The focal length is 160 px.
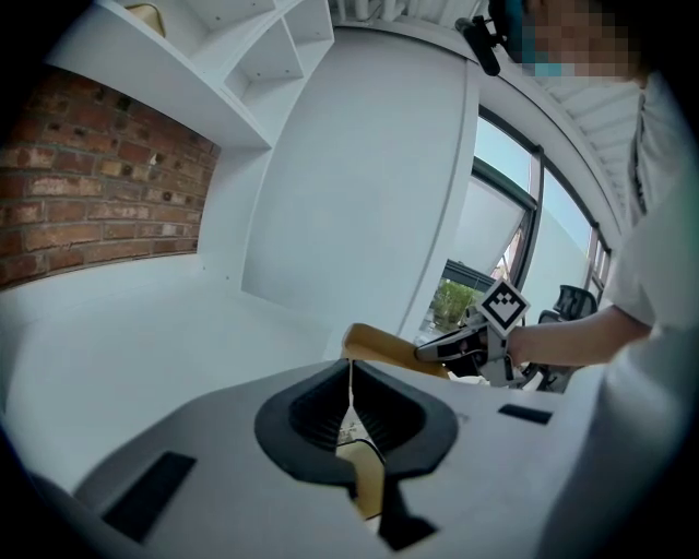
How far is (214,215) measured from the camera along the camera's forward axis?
487 millimetres

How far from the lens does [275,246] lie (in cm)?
83.5

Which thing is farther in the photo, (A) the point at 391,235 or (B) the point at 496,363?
(A) the point at 391,235

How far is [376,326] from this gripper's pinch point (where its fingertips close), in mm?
815

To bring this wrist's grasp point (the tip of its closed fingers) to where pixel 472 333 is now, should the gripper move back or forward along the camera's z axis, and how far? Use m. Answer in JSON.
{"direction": "forward", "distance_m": 0.102}

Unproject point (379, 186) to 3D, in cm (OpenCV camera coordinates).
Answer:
(15.0, -47.4, 76.1)

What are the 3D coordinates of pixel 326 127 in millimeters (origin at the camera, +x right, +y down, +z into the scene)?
(-130, -838, 710)

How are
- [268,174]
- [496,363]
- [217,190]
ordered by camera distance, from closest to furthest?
[496,363]
[217,190]
[268,174]

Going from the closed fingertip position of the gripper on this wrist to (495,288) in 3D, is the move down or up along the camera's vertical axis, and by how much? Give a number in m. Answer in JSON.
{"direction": "up", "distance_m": 0.041}

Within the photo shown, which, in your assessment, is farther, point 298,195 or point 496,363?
point 298,195

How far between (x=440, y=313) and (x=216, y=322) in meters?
1.367

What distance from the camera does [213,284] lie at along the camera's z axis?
0.509 meters

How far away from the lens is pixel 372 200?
775 mm

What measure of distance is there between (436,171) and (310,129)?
28.46 inches

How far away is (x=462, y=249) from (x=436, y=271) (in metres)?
0.560

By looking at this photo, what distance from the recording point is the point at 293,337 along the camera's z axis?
0.413m

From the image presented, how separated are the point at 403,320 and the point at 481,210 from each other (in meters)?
1.103

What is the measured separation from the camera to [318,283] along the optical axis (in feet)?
2.819

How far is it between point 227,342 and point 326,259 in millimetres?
603

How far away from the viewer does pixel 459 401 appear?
5.0 cm

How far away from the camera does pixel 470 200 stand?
1055mm

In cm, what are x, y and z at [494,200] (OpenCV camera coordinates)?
(119.4, -66.2, 103.3)

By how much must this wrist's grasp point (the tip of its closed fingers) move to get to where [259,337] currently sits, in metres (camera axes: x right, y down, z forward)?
(-0.228, 0.088, 0.253)

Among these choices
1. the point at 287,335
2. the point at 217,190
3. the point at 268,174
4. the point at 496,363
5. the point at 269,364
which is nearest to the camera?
the point at 496,363

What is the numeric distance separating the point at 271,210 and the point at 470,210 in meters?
1.396

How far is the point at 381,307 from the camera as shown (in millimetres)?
867

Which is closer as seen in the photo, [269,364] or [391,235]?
[269,364]
